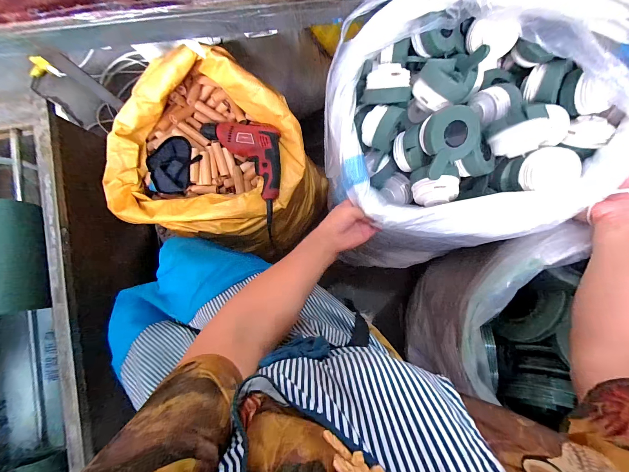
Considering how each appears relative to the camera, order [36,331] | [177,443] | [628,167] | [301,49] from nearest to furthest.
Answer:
[177,443], [628,167], [36,331], [301,49]

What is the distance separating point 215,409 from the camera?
0.207 meters

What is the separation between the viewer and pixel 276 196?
0.628 meters

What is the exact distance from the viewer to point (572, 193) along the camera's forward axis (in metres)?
0.378

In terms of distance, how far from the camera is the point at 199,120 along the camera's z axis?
0.692m

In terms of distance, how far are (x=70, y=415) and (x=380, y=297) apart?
37.77 inches

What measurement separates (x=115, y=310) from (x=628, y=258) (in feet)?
2.745

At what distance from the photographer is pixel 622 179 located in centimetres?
37.5

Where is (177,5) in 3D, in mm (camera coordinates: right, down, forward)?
(-214, -359, 413)

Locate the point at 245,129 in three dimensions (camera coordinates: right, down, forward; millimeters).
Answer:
(-163, -252, 625)

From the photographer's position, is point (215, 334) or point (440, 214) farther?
point (440, 214)

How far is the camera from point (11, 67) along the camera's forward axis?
1.066 meters

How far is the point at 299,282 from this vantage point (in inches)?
14.99

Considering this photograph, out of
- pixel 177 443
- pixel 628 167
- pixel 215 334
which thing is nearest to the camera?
pixel 177 443

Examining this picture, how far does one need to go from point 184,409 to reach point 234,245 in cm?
56.4

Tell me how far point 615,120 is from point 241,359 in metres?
0.634

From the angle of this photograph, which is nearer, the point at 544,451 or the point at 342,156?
the point at 544,451

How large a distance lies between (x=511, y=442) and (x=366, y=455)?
0.109 m

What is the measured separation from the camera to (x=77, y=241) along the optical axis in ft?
1.933

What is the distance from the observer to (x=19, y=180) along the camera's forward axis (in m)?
0.668

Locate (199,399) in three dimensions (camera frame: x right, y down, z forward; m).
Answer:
(-0.091, 0.129, 0.210)

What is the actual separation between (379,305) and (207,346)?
35.33 inches

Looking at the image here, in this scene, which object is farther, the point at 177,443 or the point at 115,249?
the point at 115,249
